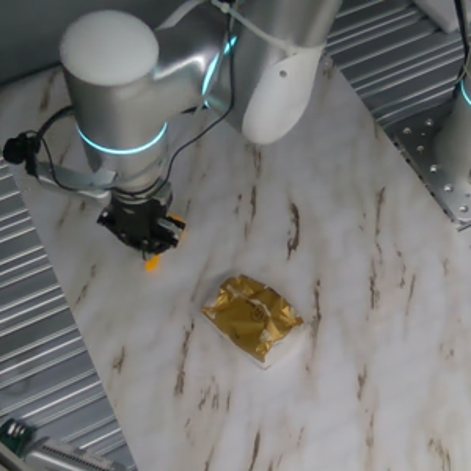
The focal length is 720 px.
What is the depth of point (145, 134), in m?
0.80
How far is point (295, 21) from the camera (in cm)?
70.9
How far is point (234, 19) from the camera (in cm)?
78.6
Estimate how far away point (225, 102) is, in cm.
77.7
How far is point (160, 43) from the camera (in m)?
0.73
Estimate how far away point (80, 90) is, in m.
0.73
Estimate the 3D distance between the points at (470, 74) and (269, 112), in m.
0.43
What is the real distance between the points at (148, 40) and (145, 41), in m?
0.004
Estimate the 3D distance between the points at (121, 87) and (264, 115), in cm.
14.7
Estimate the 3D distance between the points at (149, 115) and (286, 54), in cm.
16.6
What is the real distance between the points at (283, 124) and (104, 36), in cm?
20.9
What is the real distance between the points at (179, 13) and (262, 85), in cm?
12.1
